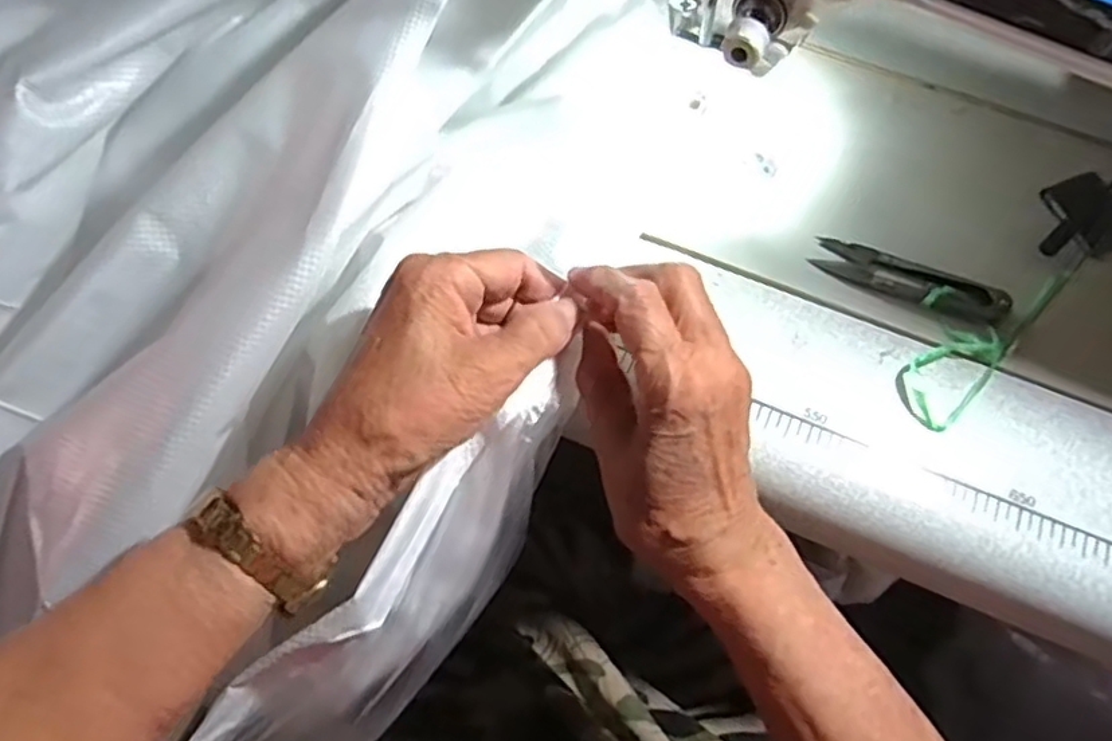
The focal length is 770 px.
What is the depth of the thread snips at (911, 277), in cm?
40.1
